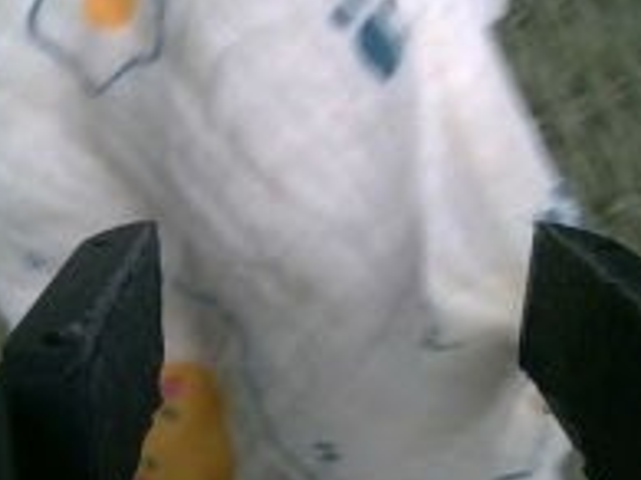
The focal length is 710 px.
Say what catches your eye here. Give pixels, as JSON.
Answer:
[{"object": "cloth", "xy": [244, 166]}]

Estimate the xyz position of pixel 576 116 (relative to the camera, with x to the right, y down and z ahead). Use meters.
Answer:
(0.057, -0.028, 0.163)

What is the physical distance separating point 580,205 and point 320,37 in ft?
0.271

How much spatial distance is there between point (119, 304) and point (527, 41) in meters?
0.117

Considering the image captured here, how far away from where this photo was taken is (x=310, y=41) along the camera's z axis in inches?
4.31

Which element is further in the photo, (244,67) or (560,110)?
(560,110)

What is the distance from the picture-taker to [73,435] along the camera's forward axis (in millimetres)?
69

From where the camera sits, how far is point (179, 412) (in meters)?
0.127

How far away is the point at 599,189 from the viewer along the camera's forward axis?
6.46 inches

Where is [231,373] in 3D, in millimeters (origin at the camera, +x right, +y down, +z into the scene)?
(-16, 23, 124)

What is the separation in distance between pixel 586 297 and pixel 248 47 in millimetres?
60

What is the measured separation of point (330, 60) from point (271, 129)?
14 mm

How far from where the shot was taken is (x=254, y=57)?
10.9 centimetres

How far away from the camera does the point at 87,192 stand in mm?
124

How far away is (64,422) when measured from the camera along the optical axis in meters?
0.068

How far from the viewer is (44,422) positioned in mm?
68
